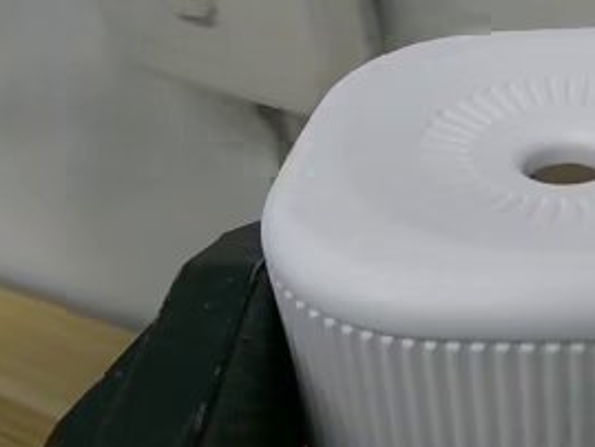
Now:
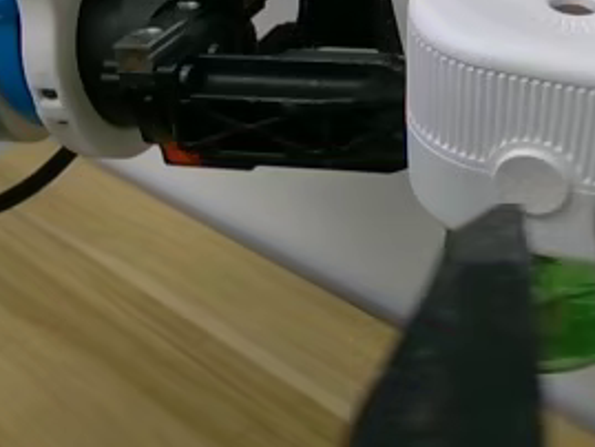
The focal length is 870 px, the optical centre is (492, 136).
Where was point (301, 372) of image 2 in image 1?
hidden
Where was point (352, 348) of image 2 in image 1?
hidden
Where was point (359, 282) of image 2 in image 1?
hidden
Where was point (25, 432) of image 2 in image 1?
out of view
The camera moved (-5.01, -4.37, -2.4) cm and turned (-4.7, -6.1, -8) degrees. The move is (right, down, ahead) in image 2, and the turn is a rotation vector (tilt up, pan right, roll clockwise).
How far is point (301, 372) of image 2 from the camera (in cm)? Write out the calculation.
Match in image 1: hidden, so can't triangulate
Depth by eye ≈ 41.9 cm
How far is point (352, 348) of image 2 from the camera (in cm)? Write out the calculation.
Match in image 1: hidden, so can't triangulate
Depth by eye ≈ 43.1 cm
